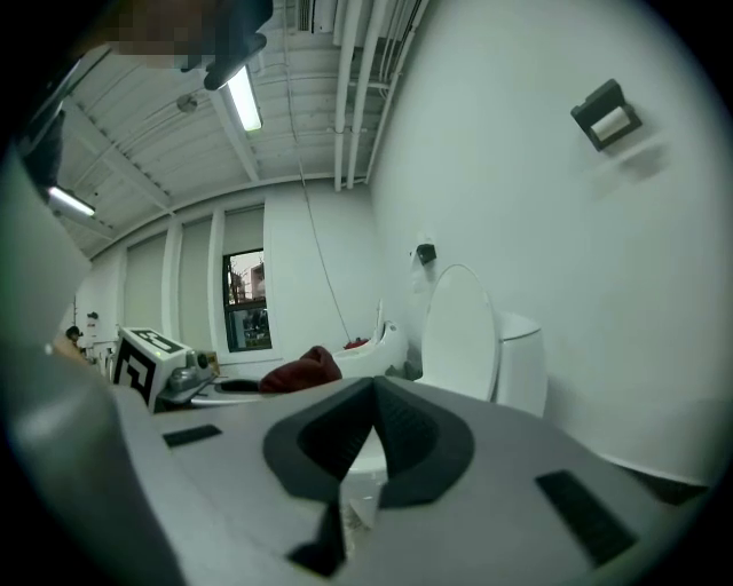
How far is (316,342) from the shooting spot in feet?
6.59

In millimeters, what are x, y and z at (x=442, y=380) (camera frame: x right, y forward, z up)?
(227, 510, -293)

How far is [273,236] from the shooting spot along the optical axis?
6.845 ft

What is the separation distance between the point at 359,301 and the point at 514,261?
5.829ft

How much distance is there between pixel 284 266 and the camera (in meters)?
2.07

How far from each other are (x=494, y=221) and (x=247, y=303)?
8.972 feet

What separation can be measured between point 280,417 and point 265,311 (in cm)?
252.6

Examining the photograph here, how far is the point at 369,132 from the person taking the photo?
1713mm

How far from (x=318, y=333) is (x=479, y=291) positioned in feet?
6.38

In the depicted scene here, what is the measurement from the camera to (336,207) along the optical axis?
2.28 meters

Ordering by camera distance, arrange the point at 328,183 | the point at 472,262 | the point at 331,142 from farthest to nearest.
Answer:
the point at 328,183 → the point at 331,142 → the point at 472,262

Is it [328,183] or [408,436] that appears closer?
[408,436]

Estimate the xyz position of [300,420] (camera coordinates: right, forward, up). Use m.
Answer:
(-0.027, 0.054, -0.049)

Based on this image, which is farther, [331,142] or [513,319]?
[331,142]

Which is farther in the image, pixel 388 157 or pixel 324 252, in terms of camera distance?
pixel 324 252

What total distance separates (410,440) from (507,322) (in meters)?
0.46

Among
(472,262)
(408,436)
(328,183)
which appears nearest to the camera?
(408,436)

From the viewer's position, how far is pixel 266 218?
6.870ft

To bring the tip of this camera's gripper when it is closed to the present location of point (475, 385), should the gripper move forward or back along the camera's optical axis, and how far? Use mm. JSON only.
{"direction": "forward", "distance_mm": 260}

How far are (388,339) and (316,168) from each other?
8.175 feet

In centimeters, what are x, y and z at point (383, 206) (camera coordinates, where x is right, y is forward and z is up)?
(11.6, 194.8, 101.6)

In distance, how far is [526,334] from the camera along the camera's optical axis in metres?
0.33

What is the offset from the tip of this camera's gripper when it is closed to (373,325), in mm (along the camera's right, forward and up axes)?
(14, 2045, -378)

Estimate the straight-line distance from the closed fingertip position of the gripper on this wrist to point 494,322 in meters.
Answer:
0.37

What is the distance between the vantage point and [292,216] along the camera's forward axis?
2160 millimetres

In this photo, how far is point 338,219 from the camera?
226.2 cm

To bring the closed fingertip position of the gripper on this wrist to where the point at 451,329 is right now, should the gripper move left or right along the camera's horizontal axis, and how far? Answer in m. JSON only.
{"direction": "right", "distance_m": 0.253}
